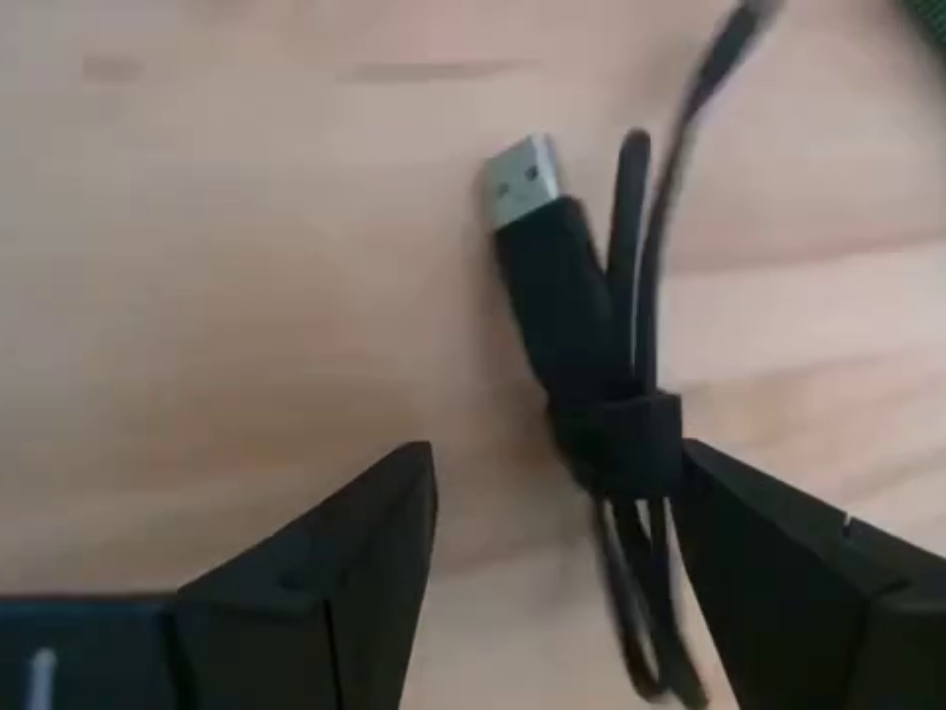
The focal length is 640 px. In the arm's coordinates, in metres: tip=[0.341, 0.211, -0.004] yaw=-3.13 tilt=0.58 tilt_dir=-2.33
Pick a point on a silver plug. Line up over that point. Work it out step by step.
Silver plug: at (596, 375)
Going straight down, the gripper lands at: (557, 471)
Error right in the image ≈ 0.003 m
Error up in the image ≈ 0.016 m
Image right, in the arm's axes = (cos(yaw), sin(yaw)) = (cos(-3.13), sin(-3.13)) = (-1.000, -0.012)
Image up, in the arm's axes = (-sin(yaw), cos(yaw)) = (0.012, -1.000)
Move = error right × image right + error up × image up = 0.003 × (-1.000, -0.012) + 0.016 × (0.012, -1.000) = (-0.003, -0.016) m
New position = tip + move = (0.341, 0.211) + (-0.003, -0.016) = (0.338, 0.195) m
Distance to move = √((-0.003)² + (-0.016)²) = 0.016 m
Lined up before moving (within 0.02 m)? 0.016 < 0.02, so yes
